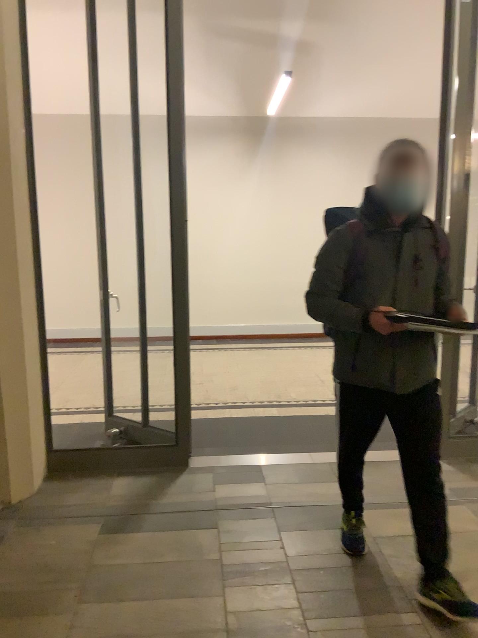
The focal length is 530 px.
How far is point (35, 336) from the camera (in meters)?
3.10

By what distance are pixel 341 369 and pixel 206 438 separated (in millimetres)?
1818

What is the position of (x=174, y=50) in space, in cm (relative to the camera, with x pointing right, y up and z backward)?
(-37, 153, -311)

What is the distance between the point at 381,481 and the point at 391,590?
948 millimetres

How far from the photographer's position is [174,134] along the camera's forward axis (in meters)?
3.25

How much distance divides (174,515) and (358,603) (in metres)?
1.05

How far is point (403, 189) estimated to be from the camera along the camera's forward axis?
210 cm

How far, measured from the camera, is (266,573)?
2336mm

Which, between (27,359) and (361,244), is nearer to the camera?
(361,244)

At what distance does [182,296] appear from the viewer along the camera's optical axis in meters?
3.32

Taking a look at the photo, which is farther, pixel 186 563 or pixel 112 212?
pixel 112 212

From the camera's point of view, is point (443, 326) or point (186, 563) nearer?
point (443, 326)

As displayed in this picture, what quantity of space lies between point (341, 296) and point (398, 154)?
1.97ft

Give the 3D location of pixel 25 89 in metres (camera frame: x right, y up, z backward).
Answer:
(-1.16, 1.21, -2.88)

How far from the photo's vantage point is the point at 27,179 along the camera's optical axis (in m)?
2.97

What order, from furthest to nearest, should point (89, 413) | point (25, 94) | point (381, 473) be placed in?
1. point (89, 413)
2. point (381, 473)
3. point (25, 94)

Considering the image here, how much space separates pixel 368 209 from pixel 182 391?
1776 millimetres

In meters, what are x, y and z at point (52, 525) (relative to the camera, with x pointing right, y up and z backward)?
(-0.95, -1.09, -2.71)

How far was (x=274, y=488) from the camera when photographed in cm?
310

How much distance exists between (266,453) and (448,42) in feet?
9.34

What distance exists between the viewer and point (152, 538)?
8.52 feet

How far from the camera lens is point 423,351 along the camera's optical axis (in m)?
2.23

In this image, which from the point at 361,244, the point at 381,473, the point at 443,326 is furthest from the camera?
the point at 381,473
